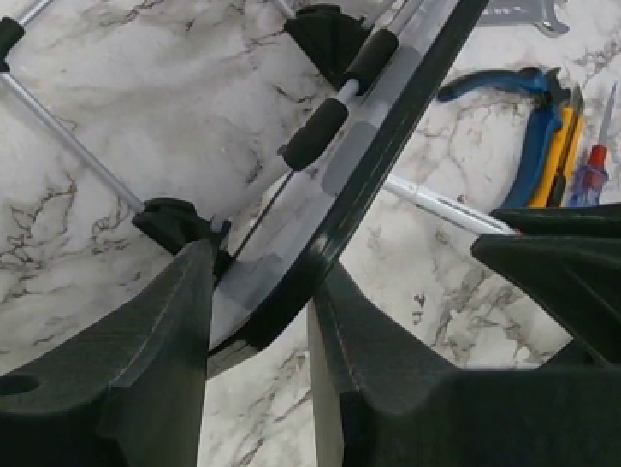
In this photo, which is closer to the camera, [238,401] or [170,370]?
[170,370]

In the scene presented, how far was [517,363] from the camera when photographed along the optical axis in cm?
49.2

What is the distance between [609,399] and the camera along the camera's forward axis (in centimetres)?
3.5

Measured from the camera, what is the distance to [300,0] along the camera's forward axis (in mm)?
385

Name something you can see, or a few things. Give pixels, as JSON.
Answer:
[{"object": "wire stand", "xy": [88, 38]}]

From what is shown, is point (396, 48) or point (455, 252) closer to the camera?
point (396, 48)

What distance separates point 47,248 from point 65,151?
44mm

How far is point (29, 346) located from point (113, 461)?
236 mm

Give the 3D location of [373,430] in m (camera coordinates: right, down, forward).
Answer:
(0.004, 0.013, 0.045)

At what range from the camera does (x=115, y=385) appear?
74mm

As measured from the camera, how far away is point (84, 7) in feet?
0.99

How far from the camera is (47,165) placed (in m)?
0.29

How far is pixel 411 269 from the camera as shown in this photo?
42.9 centimetres

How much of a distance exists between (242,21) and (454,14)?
0.24 metres

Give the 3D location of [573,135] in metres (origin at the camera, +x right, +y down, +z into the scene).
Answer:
(0.209, -0.078, 0.532)

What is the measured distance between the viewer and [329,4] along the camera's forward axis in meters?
0.40

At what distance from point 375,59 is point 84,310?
20.2 centimetres

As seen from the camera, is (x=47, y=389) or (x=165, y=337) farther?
(x=165, y=337)
